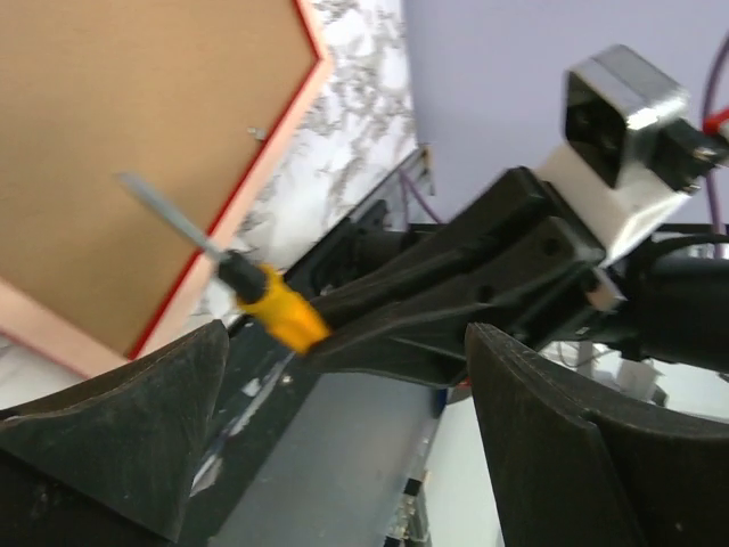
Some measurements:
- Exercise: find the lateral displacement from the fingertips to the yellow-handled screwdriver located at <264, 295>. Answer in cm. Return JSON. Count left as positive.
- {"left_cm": 2.9}
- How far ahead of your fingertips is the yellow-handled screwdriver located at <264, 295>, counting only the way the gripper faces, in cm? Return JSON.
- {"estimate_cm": 1.4}
